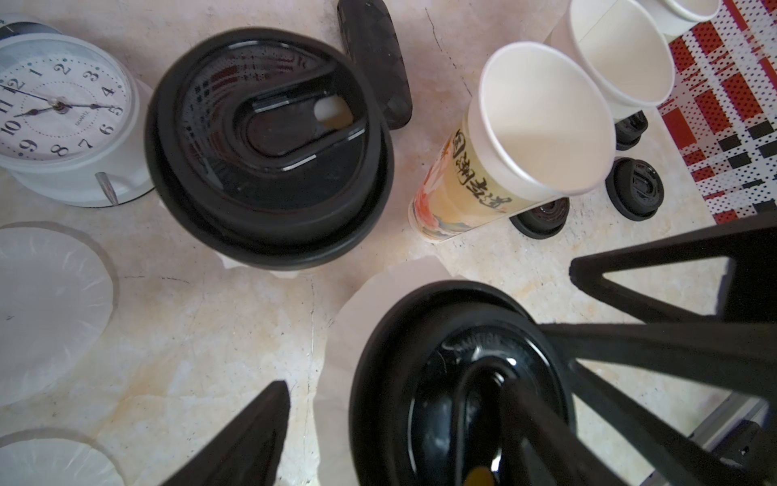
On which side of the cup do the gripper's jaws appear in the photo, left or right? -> Left.
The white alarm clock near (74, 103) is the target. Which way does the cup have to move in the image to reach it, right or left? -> Left.
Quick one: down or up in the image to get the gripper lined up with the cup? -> Up.
